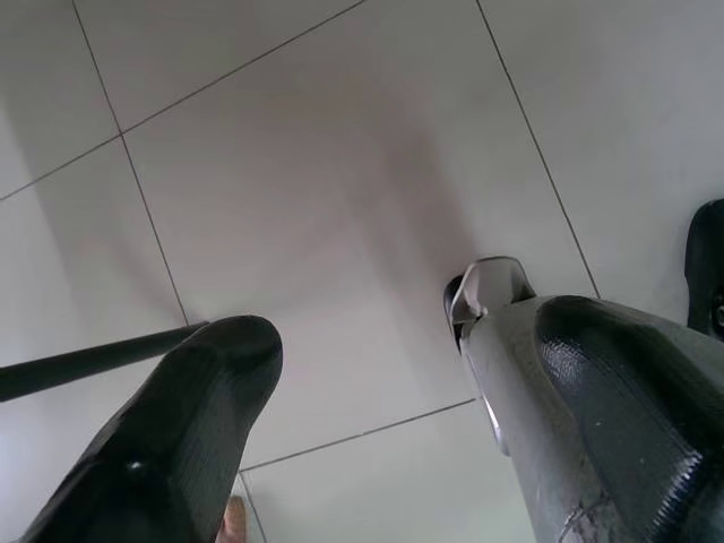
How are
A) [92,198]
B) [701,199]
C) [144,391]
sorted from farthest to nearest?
[92,198] → [701,199] → [144,391]

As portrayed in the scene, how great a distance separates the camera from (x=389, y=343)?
64.4 centimetres

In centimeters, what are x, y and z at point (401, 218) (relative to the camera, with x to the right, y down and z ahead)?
(4.5, -7.1, 62.3)

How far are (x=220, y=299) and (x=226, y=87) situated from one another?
0.321m

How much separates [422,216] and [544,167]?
0.541 ft

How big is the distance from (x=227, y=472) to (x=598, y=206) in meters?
0.598

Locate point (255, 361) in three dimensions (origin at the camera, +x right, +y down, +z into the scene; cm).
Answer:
(-2.1, 1.7, 8.5)

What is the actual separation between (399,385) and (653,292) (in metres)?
0.345

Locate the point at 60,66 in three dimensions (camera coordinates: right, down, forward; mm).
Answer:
(-535, -357, 797)

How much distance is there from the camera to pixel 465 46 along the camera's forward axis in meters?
0.597

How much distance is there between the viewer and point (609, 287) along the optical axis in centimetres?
57.8

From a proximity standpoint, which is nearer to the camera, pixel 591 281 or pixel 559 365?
pixel 559 365

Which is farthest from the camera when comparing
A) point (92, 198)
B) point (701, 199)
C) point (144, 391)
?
point (92, 198)

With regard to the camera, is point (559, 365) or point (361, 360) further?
point (361, 360)

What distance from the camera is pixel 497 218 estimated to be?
23.55 inches

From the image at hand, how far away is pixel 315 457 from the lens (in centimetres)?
69.1

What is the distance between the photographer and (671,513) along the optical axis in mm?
62

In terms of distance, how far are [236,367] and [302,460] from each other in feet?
2.222

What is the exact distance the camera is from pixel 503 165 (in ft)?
1.942

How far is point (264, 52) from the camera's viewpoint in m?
0.671

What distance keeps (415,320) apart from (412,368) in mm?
67

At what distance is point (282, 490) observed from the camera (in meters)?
0.709
